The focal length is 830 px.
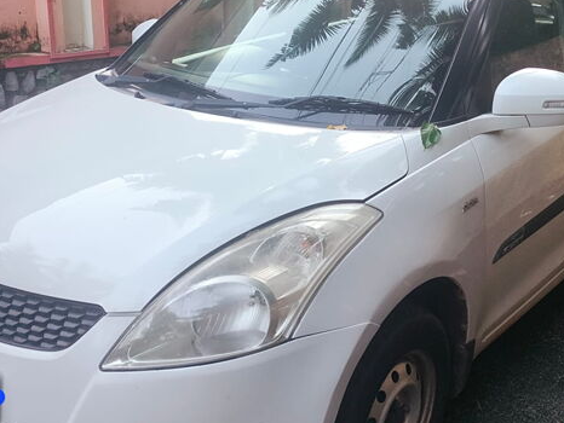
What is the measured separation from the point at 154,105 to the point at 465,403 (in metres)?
1.64

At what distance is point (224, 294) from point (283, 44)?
1373mm

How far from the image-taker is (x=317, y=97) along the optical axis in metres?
2.82

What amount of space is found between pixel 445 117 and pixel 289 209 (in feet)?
2.54

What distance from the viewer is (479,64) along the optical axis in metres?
2.87

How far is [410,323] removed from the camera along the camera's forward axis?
7.77 ft

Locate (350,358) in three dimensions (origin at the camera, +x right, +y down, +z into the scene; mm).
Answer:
(173, 372, 2095)

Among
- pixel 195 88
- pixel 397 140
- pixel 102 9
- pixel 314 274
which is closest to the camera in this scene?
pixel 314 274

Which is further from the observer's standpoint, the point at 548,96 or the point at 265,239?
the point at 548,96

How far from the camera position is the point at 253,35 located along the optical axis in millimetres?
3221

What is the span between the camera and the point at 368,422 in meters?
2.34

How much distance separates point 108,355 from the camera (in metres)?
1.95

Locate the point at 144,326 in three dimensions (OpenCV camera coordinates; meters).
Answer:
(-0.32, 0.27, 1.97)

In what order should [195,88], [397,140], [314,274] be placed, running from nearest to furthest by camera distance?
1. [314,274]
2. [397,140]
3. [195,88]

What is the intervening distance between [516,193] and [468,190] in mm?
353

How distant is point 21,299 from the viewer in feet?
6.84

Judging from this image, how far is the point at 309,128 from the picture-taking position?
263 centimetres

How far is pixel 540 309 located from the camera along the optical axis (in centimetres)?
403

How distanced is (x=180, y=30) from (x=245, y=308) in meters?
1.82

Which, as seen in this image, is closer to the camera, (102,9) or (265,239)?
(265,239)

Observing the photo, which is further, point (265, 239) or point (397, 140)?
point (397, 140)

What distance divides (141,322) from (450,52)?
4.94ft

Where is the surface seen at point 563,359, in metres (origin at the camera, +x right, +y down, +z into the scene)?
(1.22, 0.64, 3.56)
